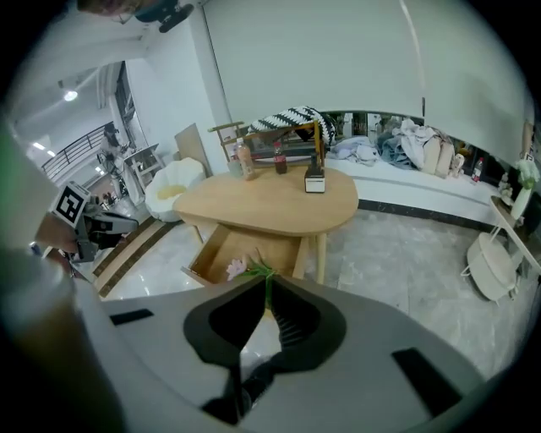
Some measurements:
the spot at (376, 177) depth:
29.2 in
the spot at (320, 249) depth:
16.1 in
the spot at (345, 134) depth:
38.8 in
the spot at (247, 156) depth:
23.3 in
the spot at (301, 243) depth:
13.4 in
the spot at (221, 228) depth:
19.2 in
